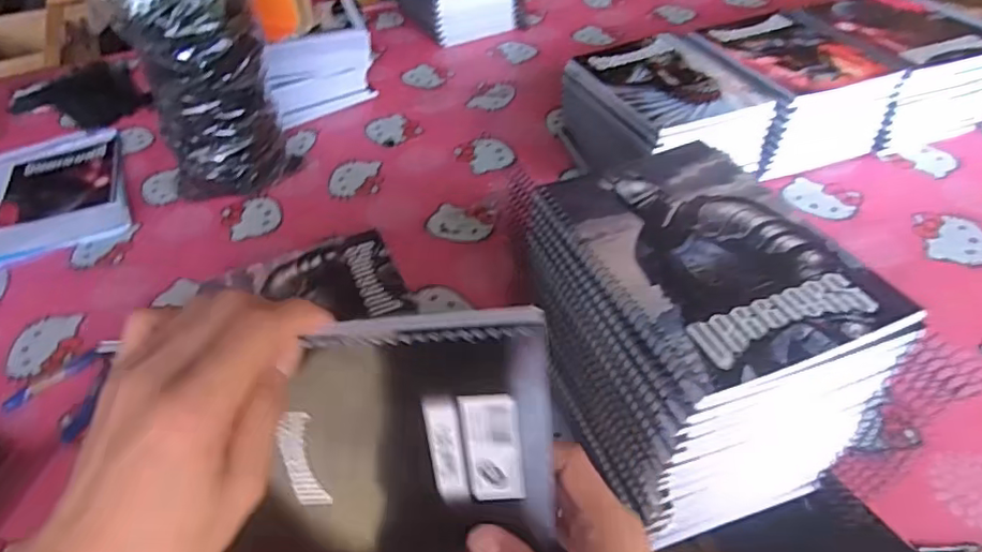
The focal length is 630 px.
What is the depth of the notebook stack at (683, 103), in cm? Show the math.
Opposite edges: (560, 96), (779, 97)
True size ≈ 27.3 cm
Size in pixels = √((779 - 560)² + (97 - 96)²) = 219 px
Depth = focal length × true size / size in pixels = 630 × 27.3 / 219 = 78.5 cm
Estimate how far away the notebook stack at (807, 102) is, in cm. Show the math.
Opposite edges: (688, 35), (881, 148)
True size ≈ 28.9 cm
Size in pixels = √((881 - 688)² + (148 - 35)²) = 224 px
Depth = focal length × true size / size in pixels = 630 × 28.9 / 224 = 81.3 cm
